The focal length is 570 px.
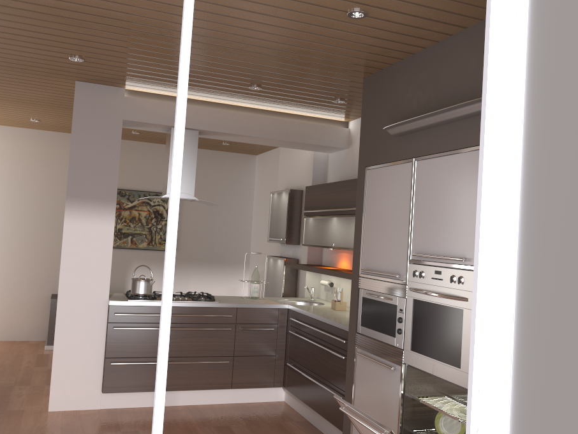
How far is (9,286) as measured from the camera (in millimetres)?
7087

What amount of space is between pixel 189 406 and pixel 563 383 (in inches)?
142

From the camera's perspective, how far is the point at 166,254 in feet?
4.98

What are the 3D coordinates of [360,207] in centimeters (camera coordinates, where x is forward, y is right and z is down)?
(399, 50, -7)

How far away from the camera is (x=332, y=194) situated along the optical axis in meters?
5.10

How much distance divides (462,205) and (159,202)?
5.49m

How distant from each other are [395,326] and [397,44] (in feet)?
5.56

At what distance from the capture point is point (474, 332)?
1.92 metres

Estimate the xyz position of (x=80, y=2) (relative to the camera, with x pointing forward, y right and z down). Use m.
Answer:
(3.00, -1.12, -1.15)

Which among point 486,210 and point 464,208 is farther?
point 464,208

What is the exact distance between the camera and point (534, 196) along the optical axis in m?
1.95

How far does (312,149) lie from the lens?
227 inches

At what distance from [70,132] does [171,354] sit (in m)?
3.81

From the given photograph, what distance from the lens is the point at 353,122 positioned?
217 inches

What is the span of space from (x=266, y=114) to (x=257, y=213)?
2943 millimetres

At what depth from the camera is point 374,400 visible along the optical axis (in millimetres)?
3651

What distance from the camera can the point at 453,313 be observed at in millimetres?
2977

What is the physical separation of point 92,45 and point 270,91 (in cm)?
146

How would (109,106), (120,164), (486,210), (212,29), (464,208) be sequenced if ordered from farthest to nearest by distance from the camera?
(120,164) → (109,106) → (212,29) → (464,208) → (486,210)

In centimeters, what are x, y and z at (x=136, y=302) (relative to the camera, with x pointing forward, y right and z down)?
(473, -128, 71)

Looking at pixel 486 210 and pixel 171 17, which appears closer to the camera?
pixel 486 210

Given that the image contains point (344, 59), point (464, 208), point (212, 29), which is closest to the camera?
point (464, 208)
